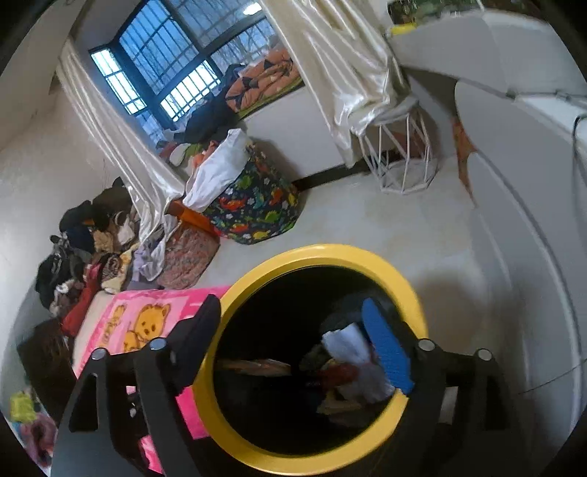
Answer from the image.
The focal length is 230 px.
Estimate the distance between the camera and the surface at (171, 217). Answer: Maybe 1481mm.
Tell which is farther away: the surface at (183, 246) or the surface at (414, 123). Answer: The surface at (183, 246), it's more distant.
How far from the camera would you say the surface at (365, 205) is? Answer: Maybe 1140mm.
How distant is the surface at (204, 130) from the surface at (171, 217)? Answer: Estimated: 664mm.
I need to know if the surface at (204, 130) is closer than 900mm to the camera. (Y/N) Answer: N
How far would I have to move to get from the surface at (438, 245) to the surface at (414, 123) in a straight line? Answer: About 524mm, straight-line.
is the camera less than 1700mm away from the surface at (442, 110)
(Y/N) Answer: Y
